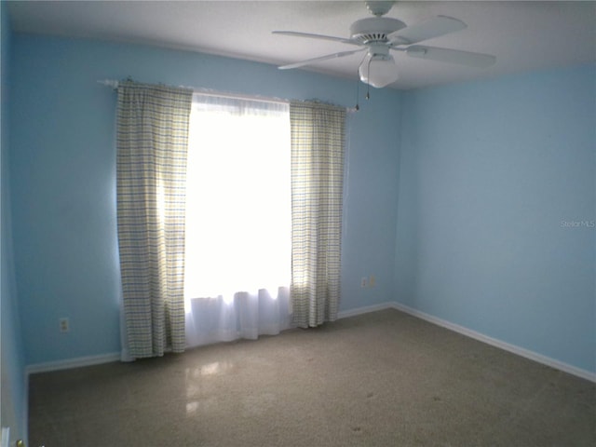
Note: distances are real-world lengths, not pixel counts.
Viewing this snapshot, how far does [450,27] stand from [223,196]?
6.89 feet

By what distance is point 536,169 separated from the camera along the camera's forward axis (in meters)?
3.06

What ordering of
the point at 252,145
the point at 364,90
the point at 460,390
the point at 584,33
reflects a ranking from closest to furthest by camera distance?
the point at 584,33, the point at 460,390, the point at 252,145, the point at 364,90

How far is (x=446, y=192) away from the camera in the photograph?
149 inches

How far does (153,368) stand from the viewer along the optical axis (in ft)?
9.30

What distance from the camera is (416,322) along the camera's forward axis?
3.93 m

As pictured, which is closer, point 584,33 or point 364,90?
point 584,33

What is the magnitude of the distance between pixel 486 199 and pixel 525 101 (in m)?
0.89

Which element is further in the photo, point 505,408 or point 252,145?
point 252,145

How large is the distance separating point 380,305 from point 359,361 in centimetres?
138

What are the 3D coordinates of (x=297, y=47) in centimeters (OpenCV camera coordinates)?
(0, -130, 272)

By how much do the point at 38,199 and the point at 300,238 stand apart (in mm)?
2069

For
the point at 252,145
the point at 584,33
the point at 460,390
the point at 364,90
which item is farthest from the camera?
the point at 364,90

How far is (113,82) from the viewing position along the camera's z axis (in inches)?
104

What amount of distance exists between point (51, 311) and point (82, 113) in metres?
1.46

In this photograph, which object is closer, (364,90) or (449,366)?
(449,366)

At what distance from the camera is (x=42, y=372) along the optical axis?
268 centimetres

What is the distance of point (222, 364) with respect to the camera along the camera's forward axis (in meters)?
2.93

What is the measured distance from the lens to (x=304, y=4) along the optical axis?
1.94m

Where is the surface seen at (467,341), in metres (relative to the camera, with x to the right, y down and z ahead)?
(1.60, 1.11, 3.49)

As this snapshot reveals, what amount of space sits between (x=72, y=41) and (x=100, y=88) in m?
0.34

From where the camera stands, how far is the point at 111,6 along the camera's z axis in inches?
82.2

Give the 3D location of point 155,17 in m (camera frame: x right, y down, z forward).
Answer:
(-0.86, -1.24, 2.23)
